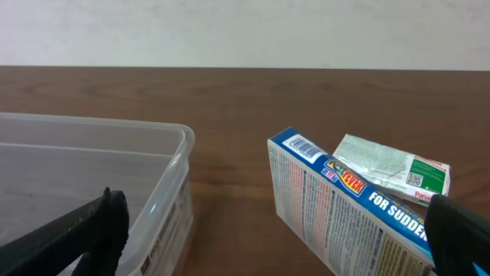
How far left/right must the TCP travel to sit in line with the container seen at (53, 158)? Reply in plain English.
=> Best guess: 227 mm left.
the depth at the container seen at (53, 158)? Reply in plain English.
=> 304 mm or so.
